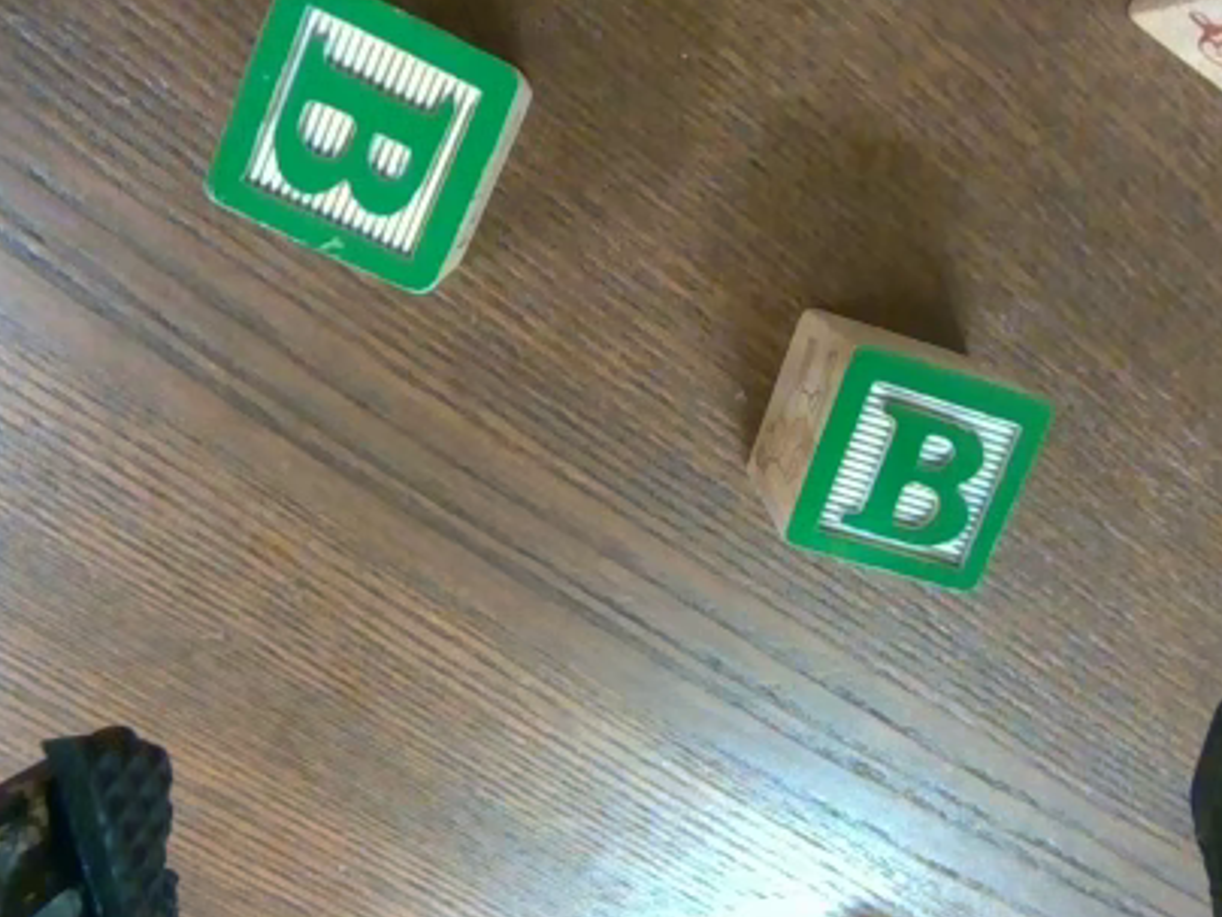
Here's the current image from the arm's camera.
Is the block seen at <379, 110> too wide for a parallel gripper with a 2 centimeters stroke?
Yep
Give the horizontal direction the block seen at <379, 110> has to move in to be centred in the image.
right
